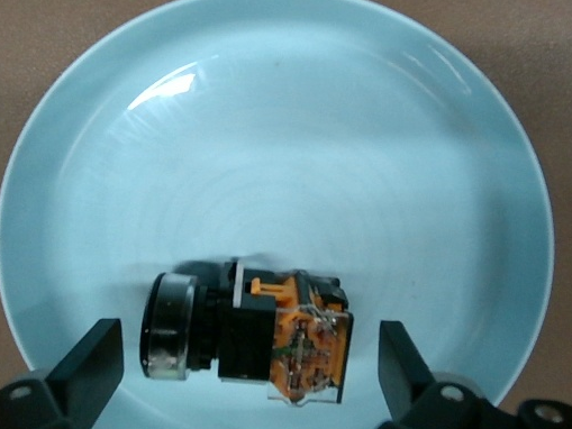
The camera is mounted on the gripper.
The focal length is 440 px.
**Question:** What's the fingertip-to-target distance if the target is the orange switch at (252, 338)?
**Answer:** Approximately 2.9 centimetres

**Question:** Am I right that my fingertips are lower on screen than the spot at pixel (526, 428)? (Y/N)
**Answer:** N

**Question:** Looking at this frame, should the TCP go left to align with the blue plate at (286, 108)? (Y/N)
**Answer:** N

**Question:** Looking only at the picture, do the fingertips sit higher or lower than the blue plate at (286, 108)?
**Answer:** Lower

